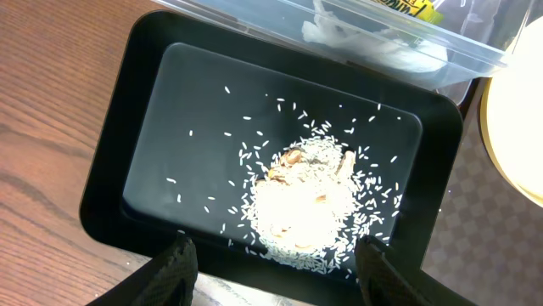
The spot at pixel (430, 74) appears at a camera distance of 0.230 m.
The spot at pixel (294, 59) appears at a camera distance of 0.226 m.
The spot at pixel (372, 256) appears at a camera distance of 0.083 m.
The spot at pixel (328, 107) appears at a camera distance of 0.251 m.
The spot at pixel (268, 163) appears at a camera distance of 0.250 m.
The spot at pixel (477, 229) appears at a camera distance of 0.255 m.
